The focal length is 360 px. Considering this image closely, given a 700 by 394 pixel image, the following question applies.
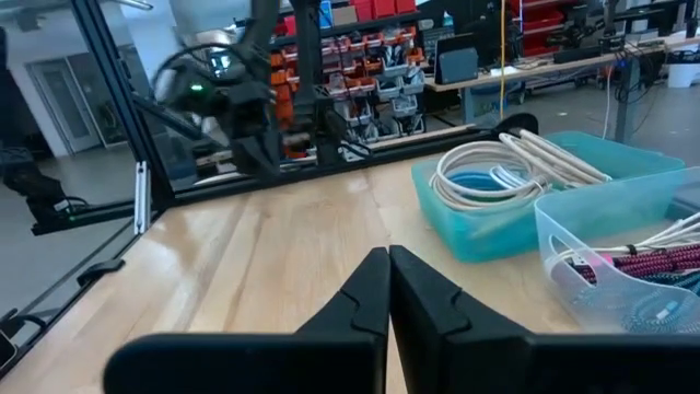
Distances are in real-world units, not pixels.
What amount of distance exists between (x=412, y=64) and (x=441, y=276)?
2436mm

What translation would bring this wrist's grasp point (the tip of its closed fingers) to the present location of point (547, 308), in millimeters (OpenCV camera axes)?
(165, 79, 206)

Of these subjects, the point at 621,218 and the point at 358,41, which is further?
the point at 358,41

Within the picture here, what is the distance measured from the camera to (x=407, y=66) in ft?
7.45

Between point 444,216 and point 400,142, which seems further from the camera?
point 400,142

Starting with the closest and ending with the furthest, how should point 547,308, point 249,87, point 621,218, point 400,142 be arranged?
point 547,308 → point 621,218 → point 249,87 → point 400,142

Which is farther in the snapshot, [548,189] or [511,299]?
[548,189]

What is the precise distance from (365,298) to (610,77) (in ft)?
10.47

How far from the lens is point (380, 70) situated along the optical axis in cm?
230.7

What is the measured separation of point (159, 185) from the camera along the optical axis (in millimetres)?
727

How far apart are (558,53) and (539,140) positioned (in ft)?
7.61

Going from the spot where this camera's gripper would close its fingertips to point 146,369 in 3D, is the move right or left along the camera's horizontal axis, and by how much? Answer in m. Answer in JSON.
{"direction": "left", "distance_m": 0.032}

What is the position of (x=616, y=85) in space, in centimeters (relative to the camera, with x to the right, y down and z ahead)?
(189.3, -80.9, 250.9)

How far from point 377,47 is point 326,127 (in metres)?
1.80

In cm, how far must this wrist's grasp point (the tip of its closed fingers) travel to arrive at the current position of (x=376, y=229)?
39.8

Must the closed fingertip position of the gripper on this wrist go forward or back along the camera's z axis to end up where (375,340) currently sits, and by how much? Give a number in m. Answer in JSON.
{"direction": "back", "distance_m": 0.072}

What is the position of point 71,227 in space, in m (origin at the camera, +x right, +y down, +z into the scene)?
(-0.600, 0.060, 0.753)

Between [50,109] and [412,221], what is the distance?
5.87 meters

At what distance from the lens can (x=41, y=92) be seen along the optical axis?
4.54m

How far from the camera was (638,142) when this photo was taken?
9.427 ft

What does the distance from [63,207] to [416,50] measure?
215.9 cm

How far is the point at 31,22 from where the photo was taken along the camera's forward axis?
4291 mm

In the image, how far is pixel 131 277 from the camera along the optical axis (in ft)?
1.64

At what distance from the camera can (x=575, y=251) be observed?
272 mm

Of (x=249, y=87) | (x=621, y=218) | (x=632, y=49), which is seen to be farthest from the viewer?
(x=632, y=49)

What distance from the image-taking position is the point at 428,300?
0.229 feet

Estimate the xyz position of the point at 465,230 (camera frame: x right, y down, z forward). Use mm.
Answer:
(122, 33, 380)
